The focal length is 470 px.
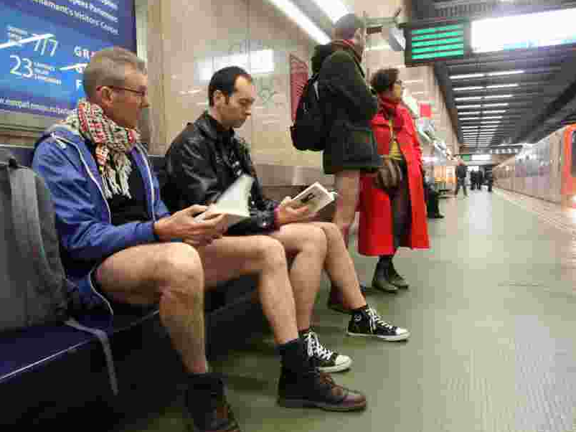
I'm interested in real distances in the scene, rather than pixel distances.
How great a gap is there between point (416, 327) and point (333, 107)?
1.34m

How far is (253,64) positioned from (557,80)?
20.1 metres

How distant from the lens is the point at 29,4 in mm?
2013

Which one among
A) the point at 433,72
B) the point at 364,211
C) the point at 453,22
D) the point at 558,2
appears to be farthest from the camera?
the point at 433,72

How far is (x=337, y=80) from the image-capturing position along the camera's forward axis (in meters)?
2.64

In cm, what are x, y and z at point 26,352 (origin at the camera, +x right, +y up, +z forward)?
(-63, -33, 115)

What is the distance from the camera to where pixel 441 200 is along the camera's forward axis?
665 inches

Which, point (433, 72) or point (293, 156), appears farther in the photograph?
point (433, 72)

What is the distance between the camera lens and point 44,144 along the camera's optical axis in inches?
59.1

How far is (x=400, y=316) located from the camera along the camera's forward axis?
268cm

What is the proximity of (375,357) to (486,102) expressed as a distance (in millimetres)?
28562

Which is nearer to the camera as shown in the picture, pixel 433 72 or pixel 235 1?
pixel 235 1

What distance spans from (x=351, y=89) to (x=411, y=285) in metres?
1.56

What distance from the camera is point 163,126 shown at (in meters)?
2.97

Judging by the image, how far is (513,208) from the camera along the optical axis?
11330mm

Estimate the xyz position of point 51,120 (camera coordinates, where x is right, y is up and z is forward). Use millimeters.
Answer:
(-1061, 428, 2139)

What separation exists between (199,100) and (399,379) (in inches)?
94.4

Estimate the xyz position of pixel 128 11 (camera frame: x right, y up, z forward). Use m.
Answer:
(-0.88, 1.14, 2.62)

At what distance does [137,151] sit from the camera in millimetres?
1738

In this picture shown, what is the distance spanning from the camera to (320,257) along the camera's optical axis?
199 cm

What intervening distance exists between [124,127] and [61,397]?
2.96ft

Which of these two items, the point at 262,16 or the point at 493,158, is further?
the point at 493,158

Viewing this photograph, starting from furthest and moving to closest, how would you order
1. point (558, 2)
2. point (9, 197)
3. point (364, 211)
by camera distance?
point (558, 2) → point (364, 211) → point (9, 197)
